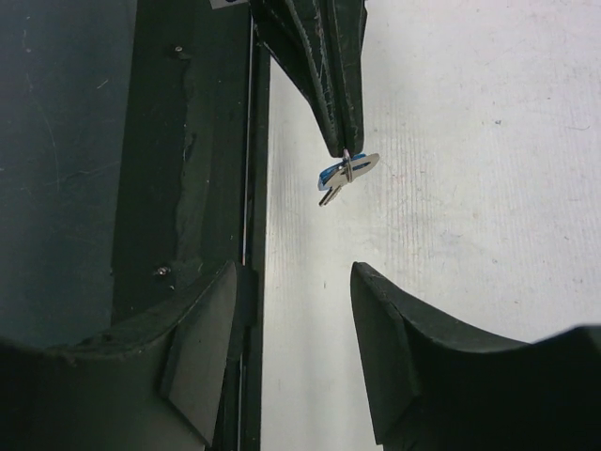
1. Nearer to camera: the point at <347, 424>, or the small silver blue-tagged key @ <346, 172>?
The small silver blue-tagged key @ <346, 172> is the nearer one.
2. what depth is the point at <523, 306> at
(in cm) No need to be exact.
Roughly 31 centimetres.
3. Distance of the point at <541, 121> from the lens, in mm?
Roughly 341 millimetres from the viewpoint.
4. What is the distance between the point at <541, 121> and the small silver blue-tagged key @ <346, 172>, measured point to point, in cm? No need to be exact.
Around 29 centimetres, point to point.
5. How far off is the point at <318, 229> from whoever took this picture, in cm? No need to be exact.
It's about 35 centimetres away.
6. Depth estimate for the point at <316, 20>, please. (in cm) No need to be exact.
12 centimetres, roughly.
